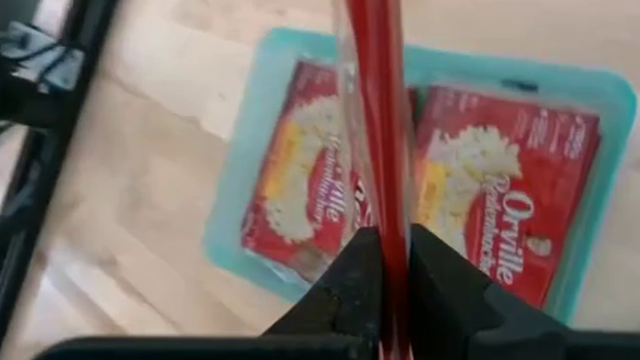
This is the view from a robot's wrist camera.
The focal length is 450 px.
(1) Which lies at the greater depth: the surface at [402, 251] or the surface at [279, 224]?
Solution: the surface at [279, 224]
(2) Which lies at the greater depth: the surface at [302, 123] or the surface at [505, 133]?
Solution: the surface at [302, 123]
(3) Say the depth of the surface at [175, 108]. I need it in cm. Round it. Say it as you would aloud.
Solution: forty-eight centimetres
